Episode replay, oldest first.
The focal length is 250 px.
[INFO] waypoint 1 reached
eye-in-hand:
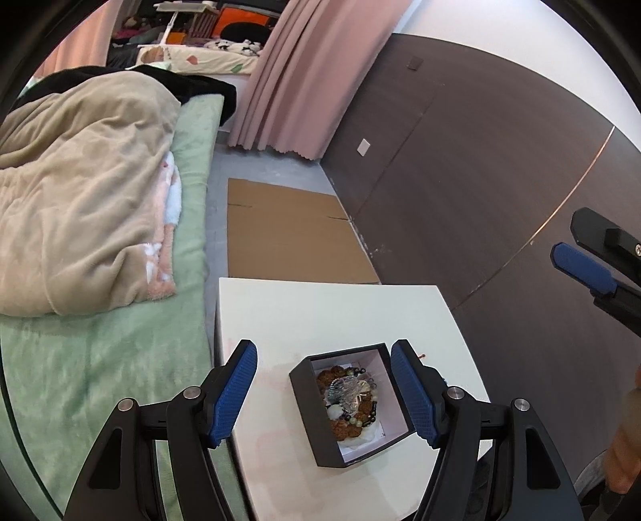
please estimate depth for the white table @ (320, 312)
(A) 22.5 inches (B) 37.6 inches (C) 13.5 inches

C

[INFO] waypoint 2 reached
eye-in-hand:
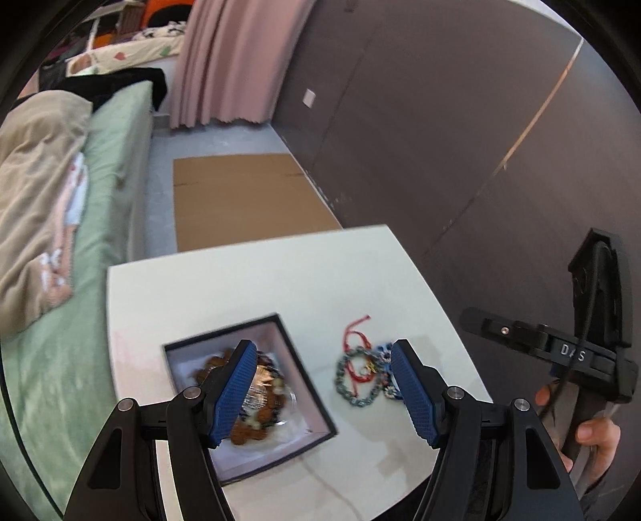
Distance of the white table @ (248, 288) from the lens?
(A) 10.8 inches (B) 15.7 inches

A

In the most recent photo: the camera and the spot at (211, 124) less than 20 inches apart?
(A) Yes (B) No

B

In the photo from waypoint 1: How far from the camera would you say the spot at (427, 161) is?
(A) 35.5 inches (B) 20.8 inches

A

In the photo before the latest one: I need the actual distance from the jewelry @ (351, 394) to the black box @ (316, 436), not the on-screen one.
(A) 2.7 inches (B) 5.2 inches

A

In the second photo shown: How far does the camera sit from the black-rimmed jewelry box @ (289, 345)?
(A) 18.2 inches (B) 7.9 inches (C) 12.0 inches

B

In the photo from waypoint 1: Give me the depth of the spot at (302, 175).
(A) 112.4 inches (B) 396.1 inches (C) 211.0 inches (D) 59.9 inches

D

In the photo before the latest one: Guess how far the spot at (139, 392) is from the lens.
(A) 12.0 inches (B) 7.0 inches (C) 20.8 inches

B

